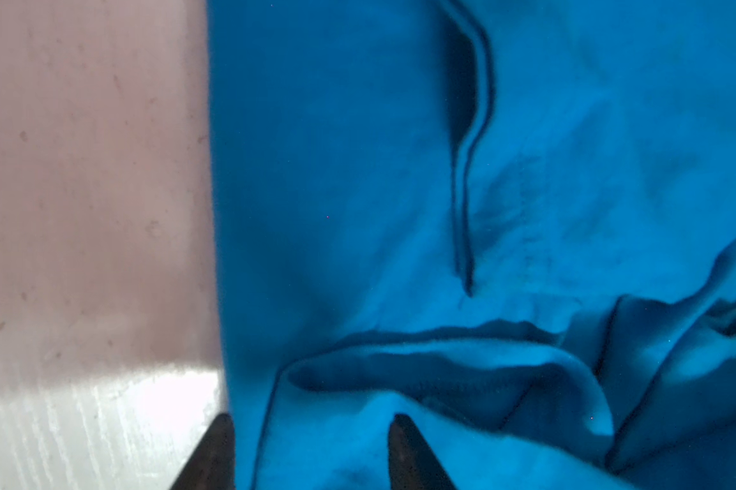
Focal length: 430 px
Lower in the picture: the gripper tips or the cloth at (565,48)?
the gripper tips
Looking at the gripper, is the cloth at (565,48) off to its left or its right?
right
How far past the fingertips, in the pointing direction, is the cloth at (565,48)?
29 millimeters
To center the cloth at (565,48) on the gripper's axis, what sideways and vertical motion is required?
right 53 millimeters, up 74 millimeters
